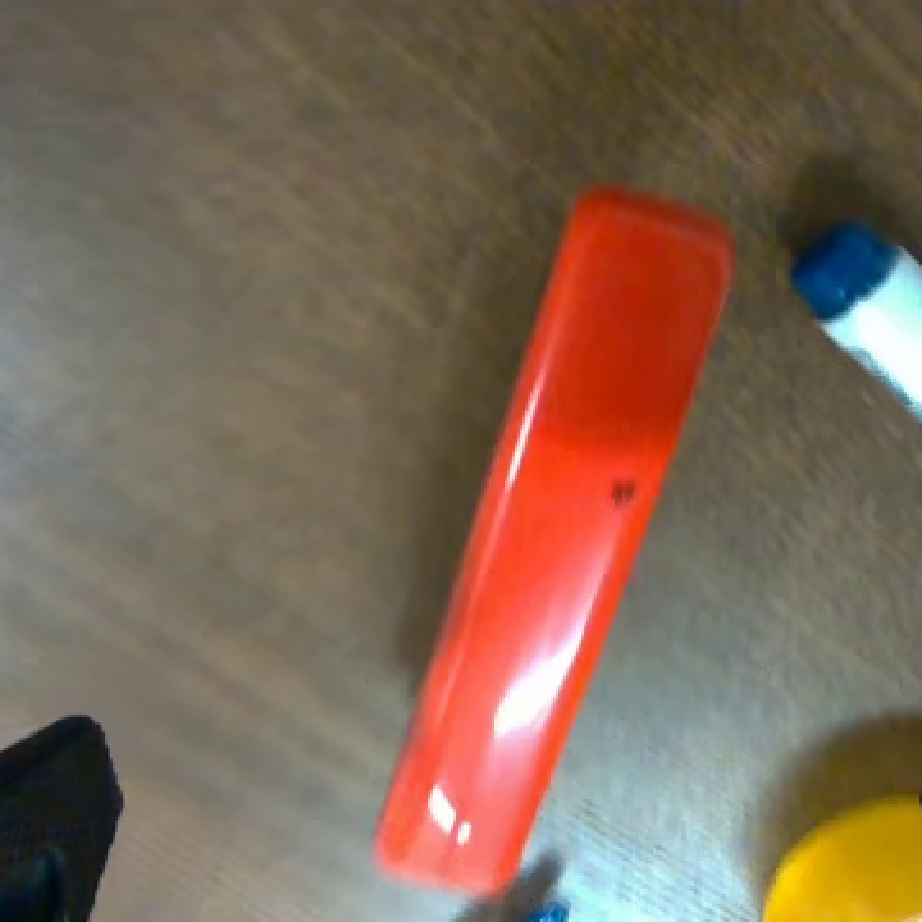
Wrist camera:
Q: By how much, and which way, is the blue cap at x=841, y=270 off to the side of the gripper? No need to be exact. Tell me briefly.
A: 5 cm right or so.
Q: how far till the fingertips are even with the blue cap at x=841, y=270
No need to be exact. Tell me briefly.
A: Estimated 5 cm.
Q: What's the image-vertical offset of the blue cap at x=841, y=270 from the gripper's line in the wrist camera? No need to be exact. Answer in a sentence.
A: It's 4 cm up.
